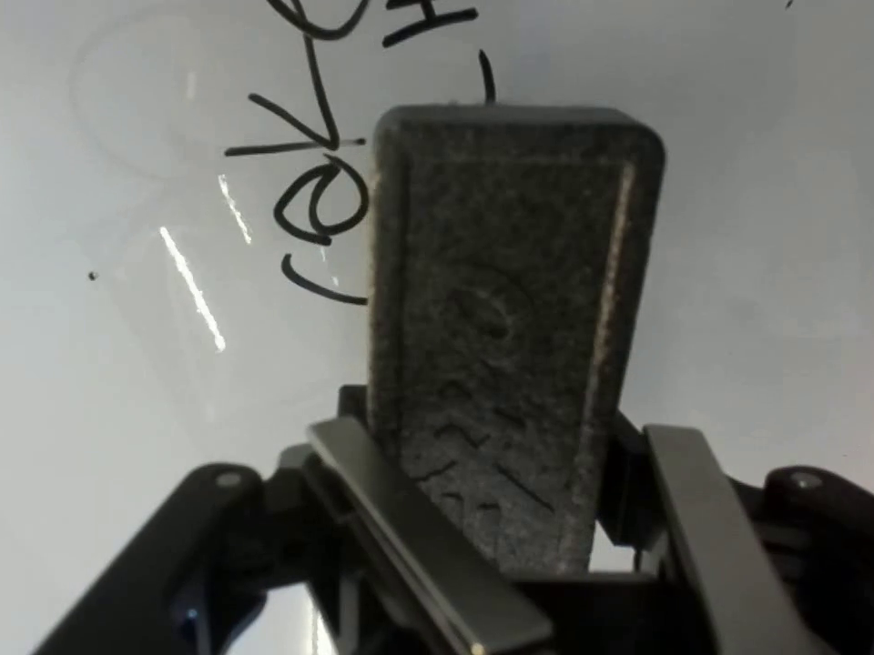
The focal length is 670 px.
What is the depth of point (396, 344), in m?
0.129
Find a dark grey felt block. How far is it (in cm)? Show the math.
Pixel: (517, 187)
Endpoints: (371, 335), (629, 343)
Size in the image = sqrt((629 - 371)^2 + (343 - 335)^2) = 258 px
True size: about 4.9 cm
Depth = focal length * true size / size in the image = 670 * 4.9 / 258 = 12.7 cm
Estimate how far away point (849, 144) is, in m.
0.209
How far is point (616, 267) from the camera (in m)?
0.120
